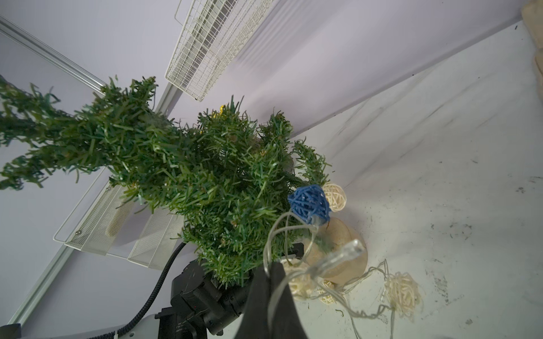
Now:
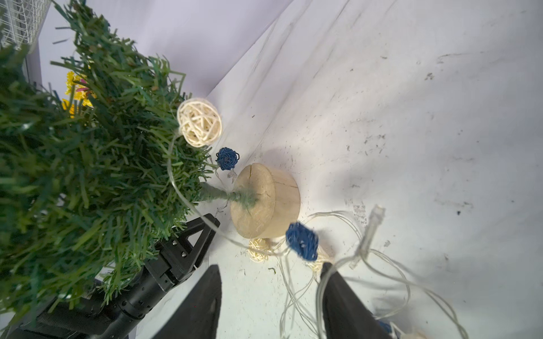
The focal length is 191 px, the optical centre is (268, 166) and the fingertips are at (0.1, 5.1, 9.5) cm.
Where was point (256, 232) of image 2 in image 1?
[329, 274]
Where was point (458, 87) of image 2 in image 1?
out of view
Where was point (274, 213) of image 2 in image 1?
[347, 264]
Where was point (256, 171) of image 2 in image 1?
[335, 224]
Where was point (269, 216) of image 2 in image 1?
[342, 265]
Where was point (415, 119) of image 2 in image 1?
[504, 221]
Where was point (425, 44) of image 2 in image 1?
[517, 162]
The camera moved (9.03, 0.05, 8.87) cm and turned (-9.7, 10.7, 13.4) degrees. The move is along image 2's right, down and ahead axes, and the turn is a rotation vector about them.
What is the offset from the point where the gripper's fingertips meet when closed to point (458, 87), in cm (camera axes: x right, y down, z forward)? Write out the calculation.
Match in image 1: out of view, so can't triangulate
Depth ≈ 16.8 cm
Right of the camera ≈ 16.8 cm
Down from the camera ≈ -6.5 cm
From the fingertips = (right, down, depth) - fingertips = (16.8, -6.5, 16.8) - (0.1, 5.1, 9.5) = (16.7, -11.6, 7.3) cm
Would the fingertips close on that exact spot? no
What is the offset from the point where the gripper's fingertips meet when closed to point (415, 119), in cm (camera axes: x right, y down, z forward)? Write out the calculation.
Match in image 1: (504, 221)
Lens distortion: small, but non-square pixels can throw off triangulation
Depth ≈ 18.6 cm
Right of the camera ≈ 14.4 cm
Down from the camera ≈ -4.2 cm
From the fingertips = (right, down, depth) - fingertips = (14.4, -4.2, 18.6) - (0.1, 5.1, 9.5) = (14.3, -9.3, 9.1) cm
Would the fingertips close on that exact spot? no
